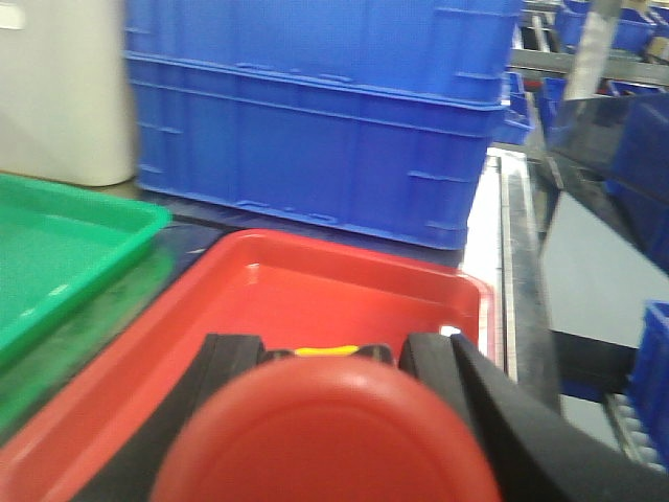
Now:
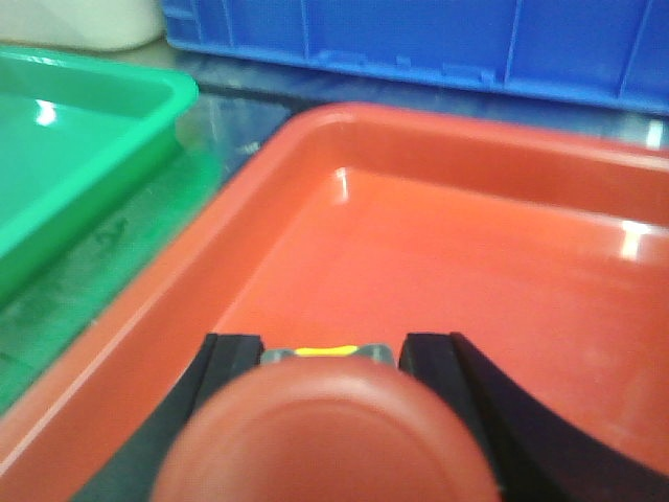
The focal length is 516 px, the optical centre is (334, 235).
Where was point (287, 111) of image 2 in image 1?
[220, 231]
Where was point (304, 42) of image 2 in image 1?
[230, 193]
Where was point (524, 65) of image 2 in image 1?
[352, 216]
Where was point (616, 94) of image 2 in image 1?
[397, 234]
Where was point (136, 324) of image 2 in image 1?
[154, 323]
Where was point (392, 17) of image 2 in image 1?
[283, 185]
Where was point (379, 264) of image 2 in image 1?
[271, 309]
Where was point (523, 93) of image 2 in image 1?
[352, 231]
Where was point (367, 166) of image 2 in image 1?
[266, 263]
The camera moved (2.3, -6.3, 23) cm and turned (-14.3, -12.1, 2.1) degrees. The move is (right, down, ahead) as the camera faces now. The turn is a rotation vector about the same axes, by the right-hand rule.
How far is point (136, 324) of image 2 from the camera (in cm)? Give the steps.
Same point in image 1: (154, 323)
Lens distortion: small
Corrected for the turn = (154, 323) rotated by (14.3, 12.1, -2.1) degrees = (272, 196)
Parallax in x = 272 - 136 = 136 px
Pixels from centre = 272 - 334 = -62 px
Depth = (focal length * move right - pixels from centre * move ahead) / parallax = (516 * 2.3 - (-62) * 23) / 136 = (1186.8 - (-1426)) / 136 = 2612.8 / 136 = 19.2 cm
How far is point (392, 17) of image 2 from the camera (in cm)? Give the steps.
Same point in image 1: (283, 185)
Lens distortion: small
Corrected for the turn = (283, 185) rotated by (14.3, 12.1, -2.1) degrees = (389, 48)
Parallax in y = 48 - 17 = 31 px
Pixels from centre = 48 - 235 = -187 px
Depth = (focal length * move down - pixels from centre * move ahead) / parallax = (516 * (-6.3) - (-187) * 23) / 31 = (-3250.8 - (-4301)) / 31 = 1050.2 / 31 = 33.9 cm
